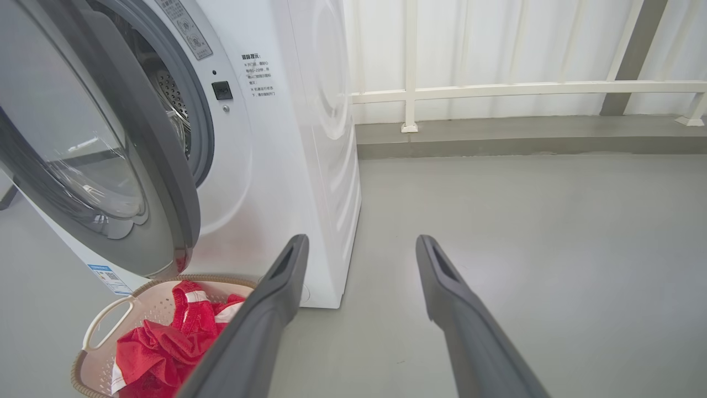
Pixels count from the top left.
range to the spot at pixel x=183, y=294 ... 22 in.
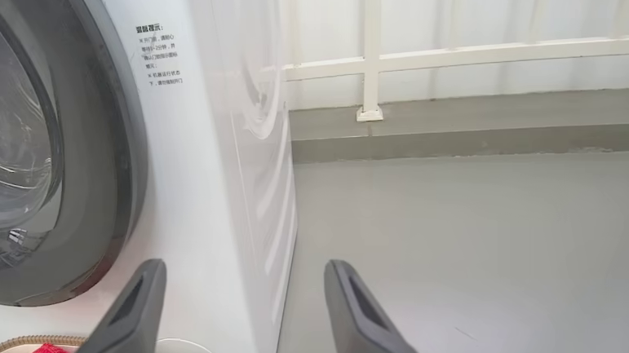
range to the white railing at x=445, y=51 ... 52 in.
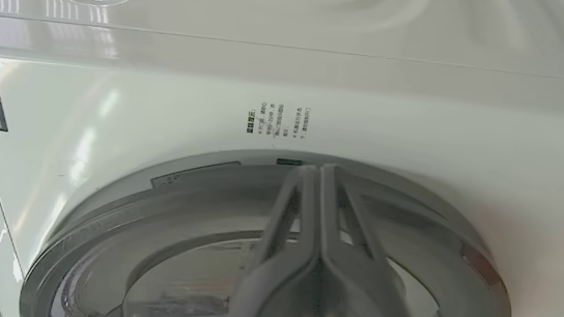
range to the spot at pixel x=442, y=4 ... 21 in.
